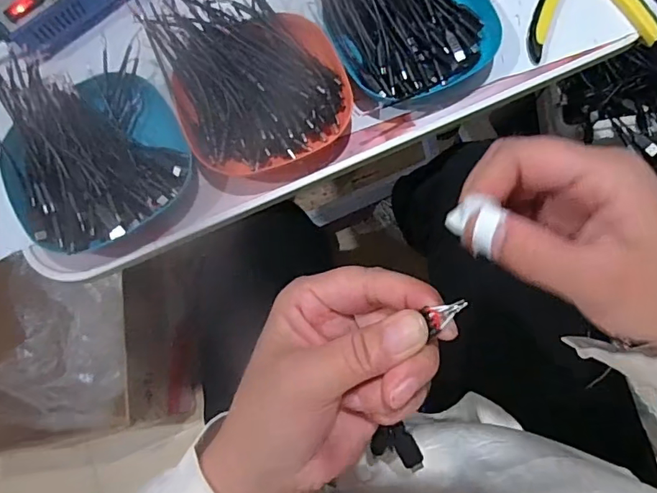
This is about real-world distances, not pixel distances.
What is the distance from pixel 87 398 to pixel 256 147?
566mm

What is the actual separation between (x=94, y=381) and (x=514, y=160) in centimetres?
74.3

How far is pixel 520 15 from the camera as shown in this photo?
431 mm

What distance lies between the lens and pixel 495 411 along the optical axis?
0.390 m

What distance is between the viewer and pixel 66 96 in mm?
410

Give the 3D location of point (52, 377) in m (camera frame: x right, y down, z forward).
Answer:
(-0.395, 0.186, 0.752)

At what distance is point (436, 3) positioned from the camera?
0.416 metres

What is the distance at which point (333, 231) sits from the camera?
0.915 meters

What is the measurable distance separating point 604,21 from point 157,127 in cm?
40.8

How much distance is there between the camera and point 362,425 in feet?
0.801

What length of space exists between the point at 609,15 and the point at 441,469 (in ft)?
1.353

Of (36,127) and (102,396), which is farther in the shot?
(102,396)

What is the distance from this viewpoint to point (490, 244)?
0.667 ft

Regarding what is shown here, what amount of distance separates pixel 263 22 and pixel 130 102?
0.428 ft

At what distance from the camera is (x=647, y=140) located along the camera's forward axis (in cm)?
60.2

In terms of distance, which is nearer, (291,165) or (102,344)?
(291,165)

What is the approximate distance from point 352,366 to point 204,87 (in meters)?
0.294

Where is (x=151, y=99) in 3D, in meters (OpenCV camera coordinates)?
(-0.147, -0.123, 0.415)

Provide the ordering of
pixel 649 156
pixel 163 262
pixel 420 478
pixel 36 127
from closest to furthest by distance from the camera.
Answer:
pixel 420 478
pixel 36 127
pixel 649 156
pixel 163 262

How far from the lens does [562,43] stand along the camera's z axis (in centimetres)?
41.7

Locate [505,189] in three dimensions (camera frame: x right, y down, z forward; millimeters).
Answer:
(76, -25, 206)

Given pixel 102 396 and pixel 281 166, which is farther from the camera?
pixel 102 396

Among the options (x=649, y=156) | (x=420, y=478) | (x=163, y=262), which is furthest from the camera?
(x=163, y=262)
